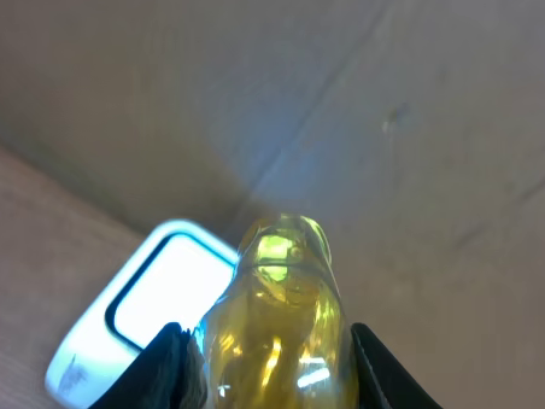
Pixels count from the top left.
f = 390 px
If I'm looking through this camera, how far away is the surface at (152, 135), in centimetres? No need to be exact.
Roughly 31 cm.
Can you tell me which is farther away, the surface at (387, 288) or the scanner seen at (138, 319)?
I think the surface at (387, 288).
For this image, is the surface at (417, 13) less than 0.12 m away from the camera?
no
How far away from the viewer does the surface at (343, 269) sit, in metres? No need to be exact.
Roughly 0.33 m from the viewpoint.
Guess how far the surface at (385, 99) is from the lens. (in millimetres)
Somewhere near 236 mm.
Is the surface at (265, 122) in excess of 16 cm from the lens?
yes
